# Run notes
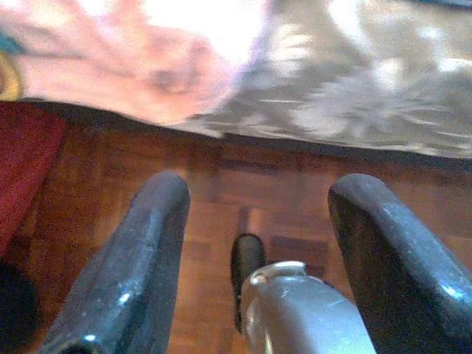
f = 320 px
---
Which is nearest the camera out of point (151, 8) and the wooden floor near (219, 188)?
point (151, 8)
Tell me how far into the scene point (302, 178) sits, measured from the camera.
~669 mm
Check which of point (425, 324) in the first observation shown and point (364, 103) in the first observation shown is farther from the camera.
point (364, 103) in the first observation shown
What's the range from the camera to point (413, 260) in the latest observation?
~61 mm
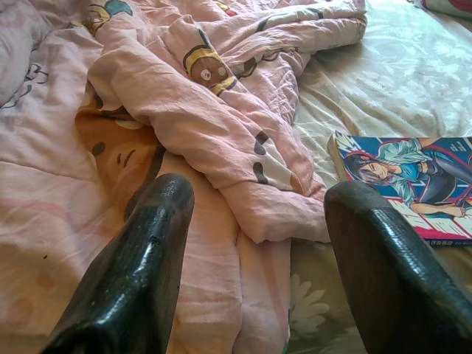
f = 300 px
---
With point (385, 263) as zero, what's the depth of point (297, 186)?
~200 mm
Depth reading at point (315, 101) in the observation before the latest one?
~338 mm
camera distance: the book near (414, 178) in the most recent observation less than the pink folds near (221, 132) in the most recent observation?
no
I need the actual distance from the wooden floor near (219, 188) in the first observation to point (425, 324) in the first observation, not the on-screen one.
~627 mm
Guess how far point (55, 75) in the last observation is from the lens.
~377 mm
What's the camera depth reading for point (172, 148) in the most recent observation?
~262 mm
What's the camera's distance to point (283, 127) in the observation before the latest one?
~408 mm
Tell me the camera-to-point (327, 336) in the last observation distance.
~293 mm
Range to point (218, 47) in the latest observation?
~433 mm
